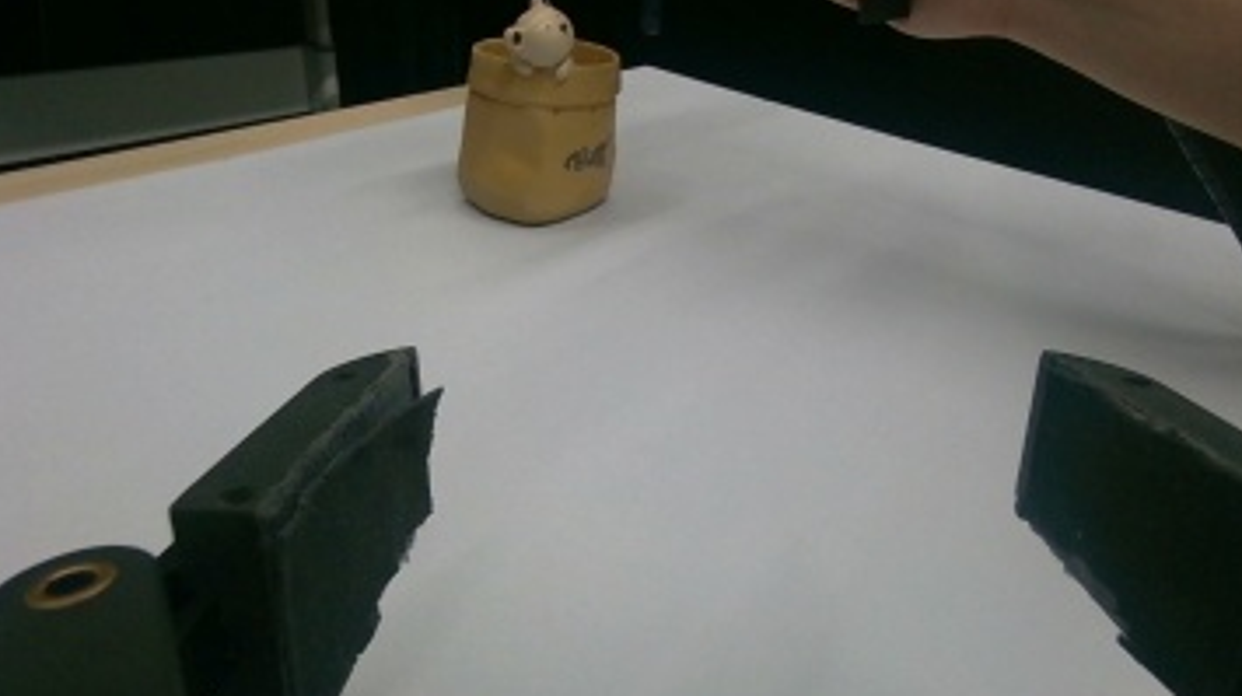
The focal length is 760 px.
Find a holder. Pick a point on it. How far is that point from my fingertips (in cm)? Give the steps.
Where the fingertips would meet: at (722, 393), depth ≈ 11.4 cm
Holder: at (540, 141), depth ≈ 36.3 cm
Forward = object depth - fingertip depth = 36.3 - 11.4 = 24.9 cm
Right of the fingertips ≈ -6.6 cm
Down from the fingertips ≈ -10.4 cm
Distance = √(forward² + right² + down²) = √(24.9² + (-6.6)² + (-10.4)²) = 27.8 cm
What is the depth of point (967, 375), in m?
0.315
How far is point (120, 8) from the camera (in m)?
1.454
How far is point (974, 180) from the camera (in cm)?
52.6
